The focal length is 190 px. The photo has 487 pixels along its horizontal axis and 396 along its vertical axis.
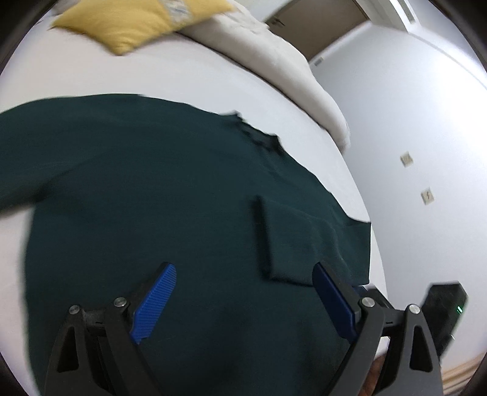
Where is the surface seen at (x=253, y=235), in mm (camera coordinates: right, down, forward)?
(10, 28, 198)

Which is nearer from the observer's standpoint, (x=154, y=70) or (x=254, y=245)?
(x=254, y=245)

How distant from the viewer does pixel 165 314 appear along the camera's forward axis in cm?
11.6

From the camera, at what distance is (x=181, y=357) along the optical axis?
103mm

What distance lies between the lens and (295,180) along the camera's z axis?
312 mm

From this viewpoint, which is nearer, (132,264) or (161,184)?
(132,264)

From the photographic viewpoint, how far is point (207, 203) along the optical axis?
0.18 metres

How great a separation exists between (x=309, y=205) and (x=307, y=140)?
283 millimetres

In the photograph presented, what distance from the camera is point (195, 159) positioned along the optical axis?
0.628 ft

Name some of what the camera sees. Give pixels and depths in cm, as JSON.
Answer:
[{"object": "sweater", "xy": [151, 182], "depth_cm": 14.8}, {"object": "white bed", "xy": [151, 73], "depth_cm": 22.9}]

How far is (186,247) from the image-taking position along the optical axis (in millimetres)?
146

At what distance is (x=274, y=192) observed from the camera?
0.26 m

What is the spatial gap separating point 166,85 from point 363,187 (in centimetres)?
145.9

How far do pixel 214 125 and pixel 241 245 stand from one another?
16.7 cm

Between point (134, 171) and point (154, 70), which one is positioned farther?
point (154, 70)

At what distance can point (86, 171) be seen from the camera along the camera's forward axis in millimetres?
110

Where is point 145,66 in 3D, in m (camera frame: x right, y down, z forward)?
(-0.178, -0.257, 0.225)

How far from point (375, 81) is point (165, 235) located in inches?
84.85
